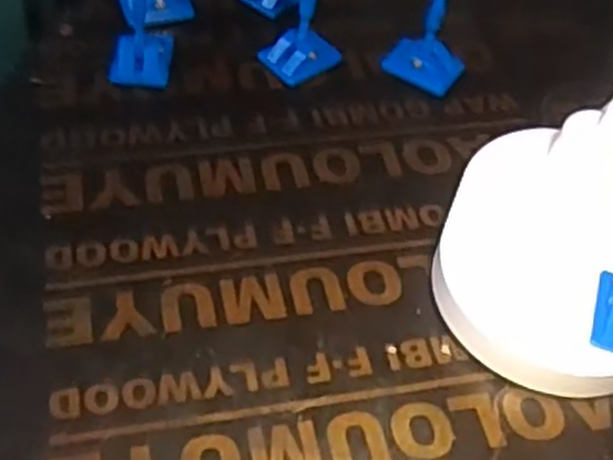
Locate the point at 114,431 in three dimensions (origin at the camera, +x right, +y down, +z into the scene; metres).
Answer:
(-0.084, 0.088, 0.362)

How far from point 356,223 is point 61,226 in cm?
15.5

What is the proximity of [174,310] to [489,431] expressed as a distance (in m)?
0.16

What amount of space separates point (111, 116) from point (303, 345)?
0.602 ft

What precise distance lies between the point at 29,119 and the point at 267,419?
22.7cm

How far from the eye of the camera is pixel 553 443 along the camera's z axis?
37.8 centimetres

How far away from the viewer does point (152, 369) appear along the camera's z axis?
14.96 inches

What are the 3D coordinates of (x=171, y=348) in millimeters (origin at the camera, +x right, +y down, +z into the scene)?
(-64, 56, 389)

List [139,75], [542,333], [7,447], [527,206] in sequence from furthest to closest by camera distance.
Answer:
[139,75] > [527,206] > [542,333] > [7,447]

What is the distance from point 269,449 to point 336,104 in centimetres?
22.7

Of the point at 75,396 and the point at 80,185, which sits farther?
the point at 80,185

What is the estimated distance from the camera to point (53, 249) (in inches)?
16.43

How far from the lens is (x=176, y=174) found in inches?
18.03

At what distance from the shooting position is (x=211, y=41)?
0.54 m

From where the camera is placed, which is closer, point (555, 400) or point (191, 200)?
point (555, 400)

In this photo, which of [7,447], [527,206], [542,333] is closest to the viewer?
[7,447]

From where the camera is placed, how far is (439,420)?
38.0 centimetres

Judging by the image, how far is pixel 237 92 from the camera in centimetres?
50.5

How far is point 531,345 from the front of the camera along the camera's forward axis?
384 mm

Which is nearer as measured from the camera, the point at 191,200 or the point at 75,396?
the point at 75,396

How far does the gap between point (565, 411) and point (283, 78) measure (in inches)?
10.01

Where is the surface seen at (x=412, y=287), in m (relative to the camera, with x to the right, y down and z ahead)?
(0.054, 0.029, 0.425)

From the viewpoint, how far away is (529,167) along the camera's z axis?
44.8 cm
